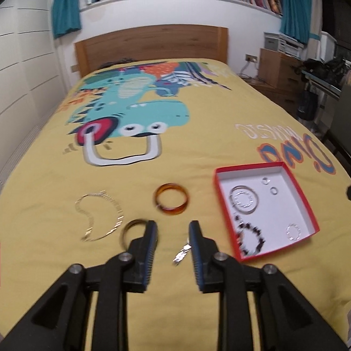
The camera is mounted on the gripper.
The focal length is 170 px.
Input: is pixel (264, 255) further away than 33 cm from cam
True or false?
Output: False
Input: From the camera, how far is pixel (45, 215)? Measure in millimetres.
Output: 325 mm
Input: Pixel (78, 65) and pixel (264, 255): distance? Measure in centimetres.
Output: 200.9 cm
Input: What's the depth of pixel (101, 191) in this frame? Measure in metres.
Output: 0.373 m
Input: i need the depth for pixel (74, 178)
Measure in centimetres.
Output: 40.6 cm
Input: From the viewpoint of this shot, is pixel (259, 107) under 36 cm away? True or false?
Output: False
